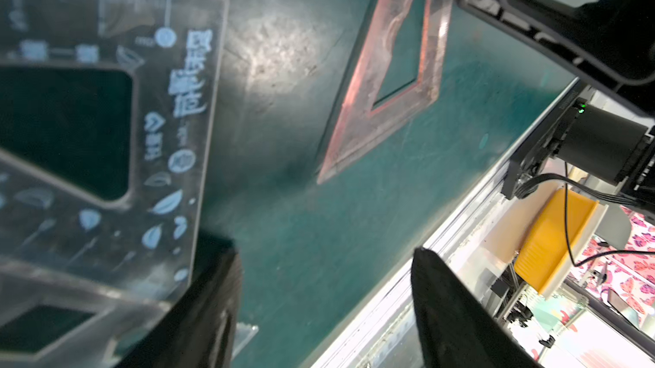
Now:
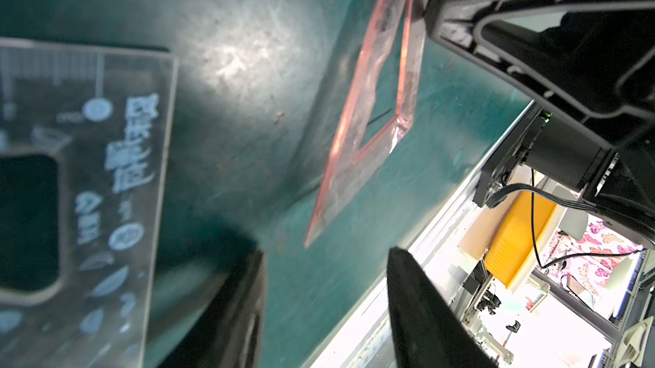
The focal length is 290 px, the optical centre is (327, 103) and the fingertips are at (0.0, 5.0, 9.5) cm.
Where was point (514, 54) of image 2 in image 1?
[542, 21]
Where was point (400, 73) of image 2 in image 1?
[422, 39]
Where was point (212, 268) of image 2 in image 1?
[250, 208]
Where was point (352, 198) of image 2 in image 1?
[368, 154]
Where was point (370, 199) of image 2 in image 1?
[394, 170]
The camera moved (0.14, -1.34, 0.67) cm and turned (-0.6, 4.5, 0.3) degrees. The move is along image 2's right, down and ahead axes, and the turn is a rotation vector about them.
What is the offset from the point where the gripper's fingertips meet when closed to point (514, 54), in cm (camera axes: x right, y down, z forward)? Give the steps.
Match in image 1: (542, 21)
Lens distortion: small, but non-square pixels can throw off triangulation
Depth: about 9.5 cm
Right of the camera = (x - centre x) * depth / focal length = (514 - 327) * 9.5 / 290 = 6.1 cm
Down from the camera = (y - centre y) * depth / focal length = (54 - 103) * 9.5 / 290 = -1.6 cm
Offset = (right, down, depth) - fingertips = (6.1, -1.6, 9.5) - (0.0, 5.0, 9.5) = (6.1, -6.6, 0.0) cm
Between the fingers? no
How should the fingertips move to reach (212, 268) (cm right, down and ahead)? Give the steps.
Match in image 1: (250, 208)
Lens distortion: small
Corrected for the turn = (250, 208) rotated by (0.6, -4.5, -0.3) degrees = (226, 208)
Disparity in y = 208 - 268 = -60 px
Pixels from centre = 208 - 103 = 105 px
Depth = (focal length * move down - pixels from centre * move ahead) / disparity = (290 * (-1.34) - 105 * 0.67) / (-60) = (-388.6 - 70.35) / (-60) = -458.95 / (-60) = 7.6 cm
Right of the camera: about -3.0 cm
Down from the camera: about 4.1 cm
Offset = (right, down, depth) - fingertips = (-3.0, 4.1, 7.6) - (0.0, 5.0, 9.5) = (-3.0, -0.9, -1.9) cm
Between the fingers? maybe
